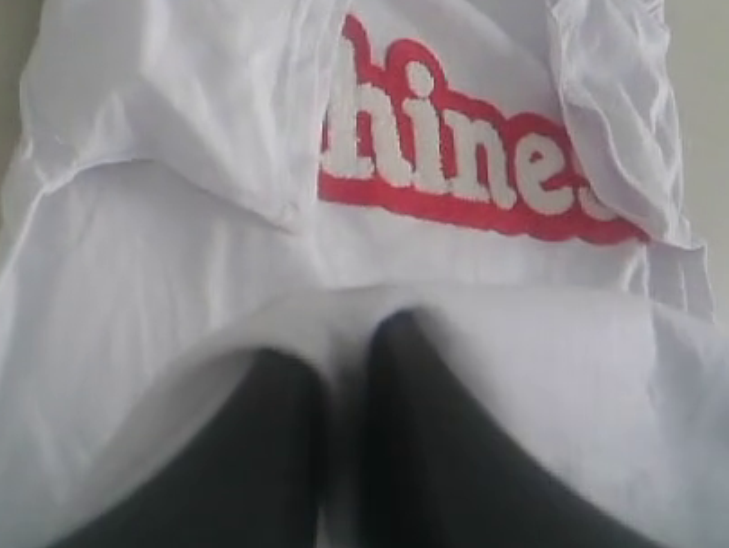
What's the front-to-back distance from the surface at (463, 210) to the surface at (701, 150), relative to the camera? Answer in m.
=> 0.182
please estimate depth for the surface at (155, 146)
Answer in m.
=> 0.291
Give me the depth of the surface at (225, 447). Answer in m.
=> 0.082
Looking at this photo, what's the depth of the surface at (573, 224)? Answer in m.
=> 0.436
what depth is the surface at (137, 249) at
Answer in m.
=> 0.283
